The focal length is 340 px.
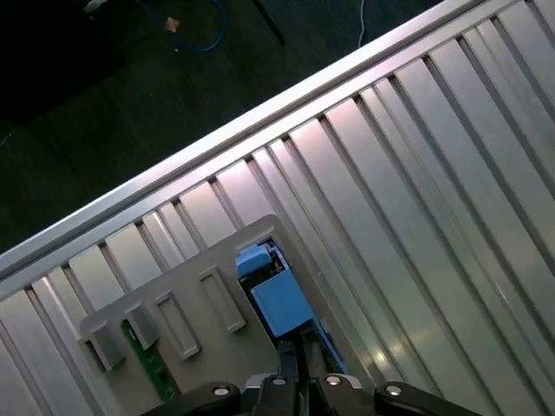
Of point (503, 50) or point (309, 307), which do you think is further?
point (503, 50)

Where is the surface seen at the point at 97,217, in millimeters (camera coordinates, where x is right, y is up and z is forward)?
(-169, -6, 319)

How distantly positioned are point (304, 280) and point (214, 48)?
106.0cm

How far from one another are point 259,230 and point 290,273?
153 mm

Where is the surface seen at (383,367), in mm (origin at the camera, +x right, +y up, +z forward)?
(99, -146, 318)

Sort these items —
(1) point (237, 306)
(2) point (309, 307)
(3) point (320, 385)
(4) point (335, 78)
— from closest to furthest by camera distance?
(3) point (320, 385) < (2) point (309, 307) < (1) point (237, 306) < (4) point (335, 78)

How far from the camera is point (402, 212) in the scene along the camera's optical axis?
0.32 m

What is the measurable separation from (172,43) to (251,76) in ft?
0.95

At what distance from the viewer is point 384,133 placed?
12.84 inches

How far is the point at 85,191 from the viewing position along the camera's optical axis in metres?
1.10

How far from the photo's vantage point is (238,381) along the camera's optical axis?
12.08 inches

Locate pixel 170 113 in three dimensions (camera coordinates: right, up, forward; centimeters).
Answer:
(-35.3, 32.5, 112.4)

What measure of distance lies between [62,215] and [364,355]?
111.6 centimetres

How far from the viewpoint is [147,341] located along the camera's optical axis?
0.945ft

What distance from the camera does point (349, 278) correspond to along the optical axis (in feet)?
1.05

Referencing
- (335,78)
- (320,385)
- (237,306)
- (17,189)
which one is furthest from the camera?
(17,189)

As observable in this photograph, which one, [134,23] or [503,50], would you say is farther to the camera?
[134,23]

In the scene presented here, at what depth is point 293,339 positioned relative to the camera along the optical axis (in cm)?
16.5

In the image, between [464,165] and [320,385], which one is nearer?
[320,385]

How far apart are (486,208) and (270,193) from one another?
20.6 cm

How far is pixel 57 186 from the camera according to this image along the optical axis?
110.5 centimetres

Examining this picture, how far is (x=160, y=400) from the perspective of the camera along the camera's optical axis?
305 mm

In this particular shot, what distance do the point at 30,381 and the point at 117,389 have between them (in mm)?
82
